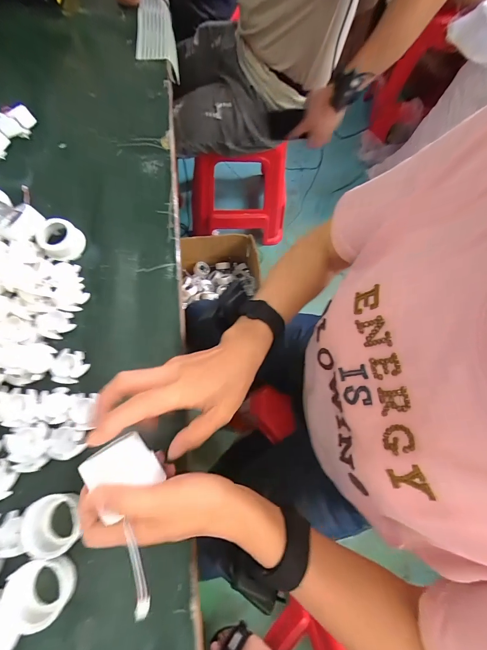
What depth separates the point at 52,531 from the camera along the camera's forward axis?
0.31m

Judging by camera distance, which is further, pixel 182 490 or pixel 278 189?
pixel 278 189

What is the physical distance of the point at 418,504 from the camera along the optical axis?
207 mm

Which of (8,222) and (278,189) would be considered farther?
(278,189)

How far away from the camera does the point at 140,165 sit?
1.579ft

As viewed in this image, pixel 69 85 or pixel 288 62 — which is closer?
pixel 69 85

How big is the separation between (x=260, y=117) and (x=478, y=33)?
653 mm

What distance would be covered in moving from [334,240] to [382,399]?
0.19 meters

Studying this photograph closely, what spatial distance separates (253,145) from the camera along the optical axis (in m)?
0.87

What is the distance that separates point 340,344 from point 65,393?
1.045 feet

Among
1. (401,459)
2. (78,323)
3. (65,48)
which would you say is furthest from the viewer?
(65,48)

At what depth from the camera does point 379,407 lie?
241 millimetres

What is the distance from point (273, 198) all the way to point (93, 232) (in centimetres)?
84.0

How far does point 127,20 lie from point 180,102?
0.711 ft

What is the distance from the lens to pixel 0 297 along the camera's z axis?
0.37 meters

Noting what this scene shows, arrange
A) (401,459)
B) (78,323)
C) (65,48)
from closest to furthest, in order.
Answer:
(401,459)
(78,323)
(65,48)

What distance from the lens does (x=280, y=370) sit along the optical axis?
562mm

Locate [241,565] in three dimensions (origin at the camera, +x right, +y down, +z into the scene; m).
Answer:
(-0.002, 0.212, 0.264)

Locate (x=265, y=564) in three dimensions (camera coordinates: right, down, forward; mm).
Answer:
(17, 189, 236)

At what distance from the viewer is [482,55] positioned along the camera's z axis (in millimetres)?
823

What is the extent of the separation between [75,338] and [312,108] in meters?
0.72

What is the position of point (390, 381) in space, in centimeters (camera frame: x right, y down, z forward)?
(11.6, 4.5, 23.6)

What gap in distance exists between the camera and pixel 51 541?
0.30 metres
